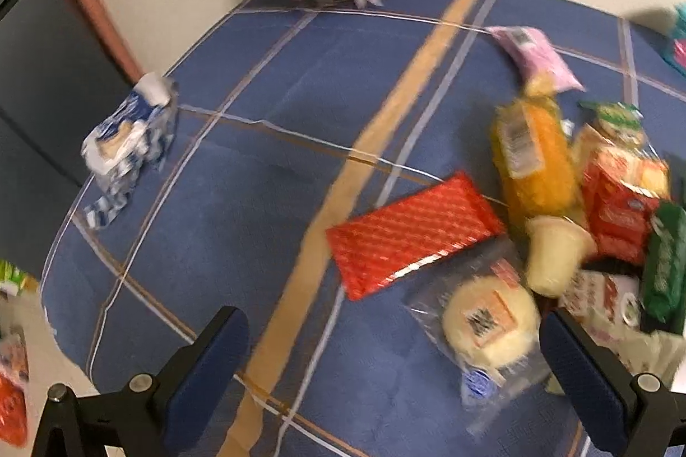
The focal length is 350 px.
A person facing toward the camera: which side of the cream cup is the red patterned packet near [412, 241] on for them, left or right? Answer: right
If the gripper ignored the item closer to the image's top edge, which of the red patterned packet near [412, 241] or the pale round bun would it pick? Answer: the pale round bun
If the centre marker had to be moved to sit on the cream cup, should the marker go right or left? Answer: right
